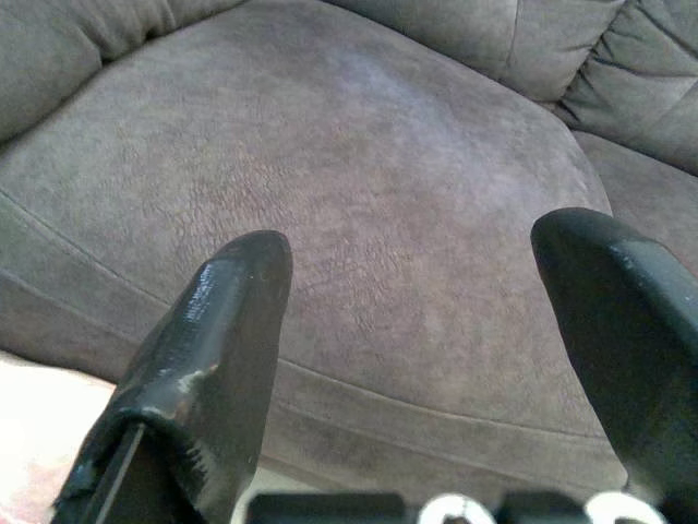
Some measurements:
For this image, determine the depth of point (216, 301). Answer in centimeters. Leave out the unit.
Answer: 6.3
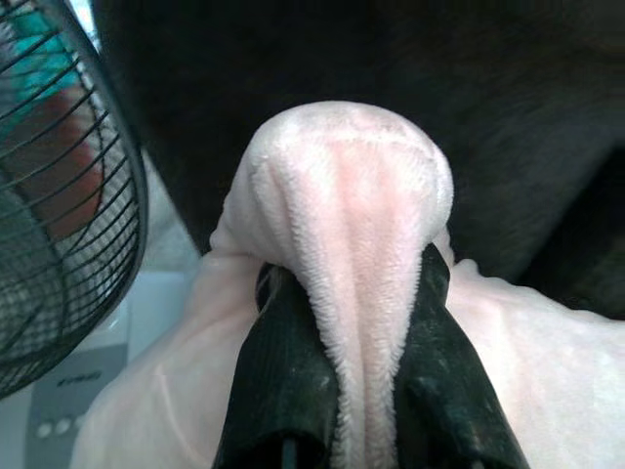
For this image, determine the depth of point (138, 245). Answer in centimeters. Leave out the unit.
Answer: 22.5
